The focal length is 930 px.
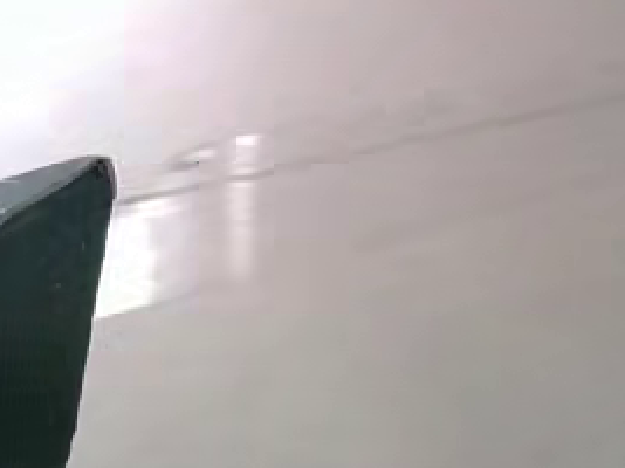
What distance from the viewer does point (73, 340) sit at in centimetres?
9.4

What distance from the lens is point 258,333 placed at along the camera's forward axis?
8.36 inches

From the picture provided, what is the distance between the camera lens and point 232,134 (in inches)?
11.26

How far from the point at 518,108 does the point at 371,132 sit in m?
0.054

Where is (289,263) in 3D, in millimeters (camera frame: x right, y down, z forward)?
(-6, 7, 234)

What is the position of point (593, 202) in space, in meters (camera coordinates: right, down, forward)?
(0.080, -0.009, 0.262)

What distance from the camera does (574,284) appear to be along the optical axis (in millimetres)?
229

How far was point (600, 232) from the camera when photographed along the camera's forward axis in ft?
0.818

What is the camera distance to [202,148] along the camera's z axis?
0.914 feet

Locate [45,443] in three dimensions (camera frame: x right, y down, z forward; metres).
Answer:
(-0.024, 0.019, 0.086)

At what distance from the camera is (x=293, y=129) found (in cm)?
29.0

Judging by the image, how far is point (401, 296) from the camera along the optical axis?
0.737 feet

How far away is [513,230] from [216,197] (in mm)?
82

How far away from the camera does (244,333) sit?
212mm
